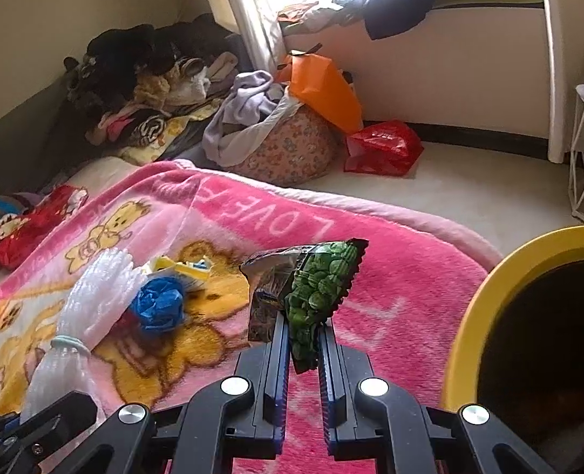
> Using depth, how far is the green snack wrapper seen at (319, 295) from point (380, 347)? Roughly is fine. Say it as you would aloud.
fourteen centimetres
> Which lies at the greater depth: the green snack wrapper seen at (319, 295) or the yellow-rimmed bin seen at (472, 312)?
the yellow-rimmed bin
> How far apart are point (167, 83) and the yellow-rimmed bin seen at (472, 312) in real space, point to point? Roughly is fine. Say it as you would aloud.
one hundred seventy-three centimetres
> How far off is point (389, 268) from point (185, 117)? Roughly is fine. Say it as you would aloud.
one hundred sixty-four centimetres
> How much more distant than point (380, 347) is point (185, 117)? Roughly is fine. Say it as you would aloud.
one hundred forty centimetres
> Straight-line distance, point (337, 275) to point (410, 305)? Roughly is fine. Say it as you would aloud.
sixteen centimetres
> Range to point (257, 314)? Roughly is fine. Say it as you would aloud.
fourteen centimetres
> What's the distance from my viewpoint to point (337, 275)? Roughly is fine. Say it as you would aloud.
eleven centimetres
